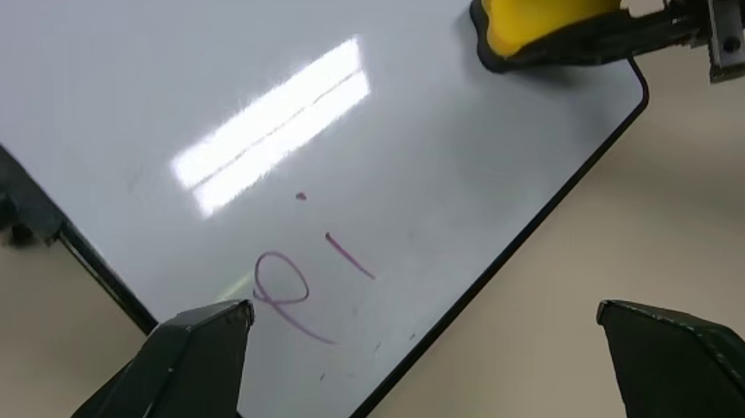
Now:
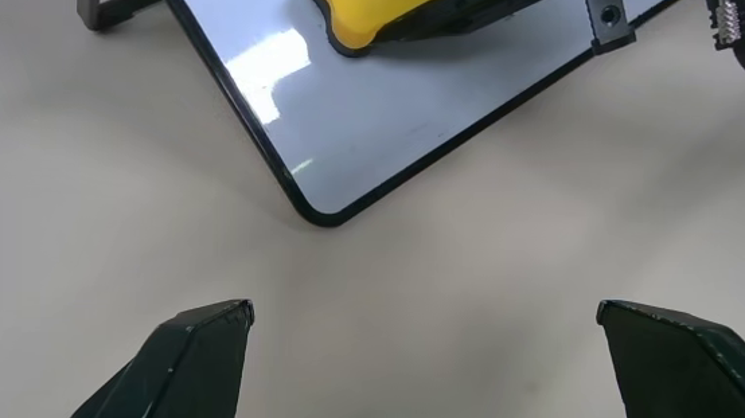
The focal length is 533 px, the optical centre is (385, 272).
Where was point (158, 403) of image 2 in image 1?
on the gripper
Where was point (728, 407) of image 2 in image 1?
on the gripper
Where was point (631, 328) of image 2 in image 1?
on the gripper
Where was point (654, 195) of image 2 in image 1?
hidden
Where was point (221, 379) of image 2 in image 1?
on the gripper
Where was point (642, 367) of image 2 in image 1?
on the gripper
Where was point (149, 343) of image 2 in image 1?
on the gripper
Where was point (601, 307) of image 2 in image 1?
on the gripper
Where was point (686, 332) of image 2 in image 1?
on the gripper
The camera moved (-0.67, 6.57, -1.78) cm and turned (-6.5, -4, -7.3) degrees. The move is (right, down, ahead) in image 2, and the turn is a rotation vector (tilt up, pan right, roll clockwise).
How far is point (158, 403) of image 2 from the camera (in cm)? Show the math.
In image 1: it moves with the camera, so can't triangulate
Depth by eye ≈ 6.2 cm
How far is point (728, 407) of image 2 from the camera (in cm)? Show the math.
In image 1: it moves with the camera, so can't triangulate
Depth by eye ≈ 6.7 cm
